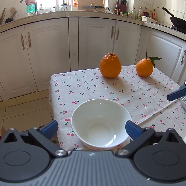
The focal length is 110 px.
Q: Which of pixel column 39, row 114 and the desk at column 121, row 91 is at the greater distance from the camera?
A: Pixel column 39, row 114.
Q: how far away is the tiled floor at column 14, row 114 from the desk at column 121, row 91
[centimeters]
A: Approx. 109.6 cm.
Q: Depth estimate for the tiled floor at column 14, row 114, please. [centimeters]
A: Approx. 88.5 cm.
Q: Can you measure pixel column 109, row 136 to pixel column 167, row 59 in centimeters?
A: Approx. 104.0 cm.
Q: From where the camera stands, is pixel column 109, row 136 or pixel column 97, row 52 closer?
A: Pixel column 109, row 136.
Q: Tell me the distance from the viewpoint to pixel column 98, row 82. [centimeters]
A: Approx. 37.0 cm.
